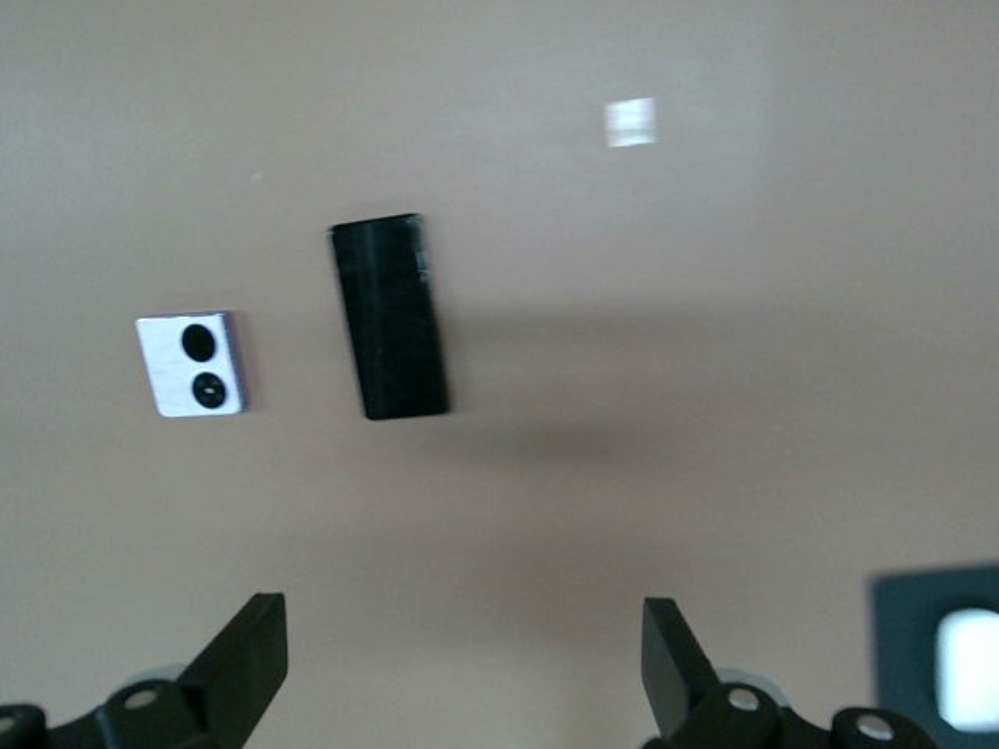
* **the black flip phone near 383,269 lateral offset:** Left: 3 inches
